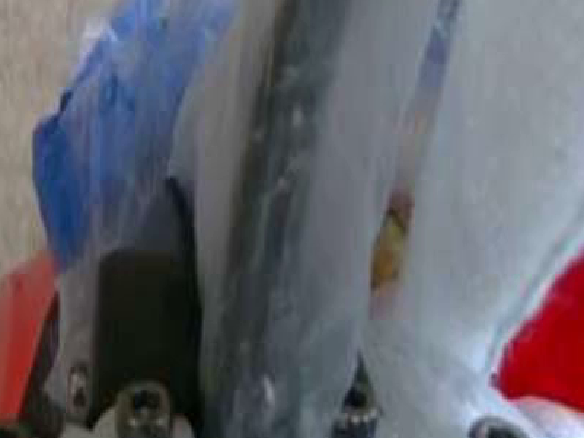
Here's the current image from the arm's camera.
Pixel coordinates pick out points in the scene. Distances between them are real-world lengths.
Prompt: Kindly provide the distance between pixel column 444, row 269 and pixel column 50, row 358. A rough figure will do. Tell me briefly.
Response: Somewhere around 0.06 metres.

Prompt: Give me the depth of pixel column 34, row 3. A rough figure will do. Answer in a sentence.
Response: I'd estimate 0.49 metres.

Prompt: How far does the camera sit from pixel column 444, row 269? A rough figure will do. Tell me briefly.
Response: 0.11 metres, roughly.

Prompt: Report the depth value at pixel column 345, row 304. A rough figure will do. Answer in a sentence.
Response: Its depth is about 0.10 metres.

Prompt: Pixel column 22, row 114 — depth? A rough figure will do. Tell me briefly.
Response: Roughly 0.45 metres from the viewpoint.

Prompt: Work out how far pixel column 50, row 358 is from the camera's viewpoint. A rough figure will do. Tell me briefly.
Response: About 0.12 metres.

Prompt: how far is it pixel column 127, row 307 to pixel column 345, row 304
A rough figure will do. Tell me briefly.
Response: roughly 0.03 metres

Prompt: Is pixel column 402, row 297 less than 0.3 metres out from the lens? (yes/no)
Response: Yes

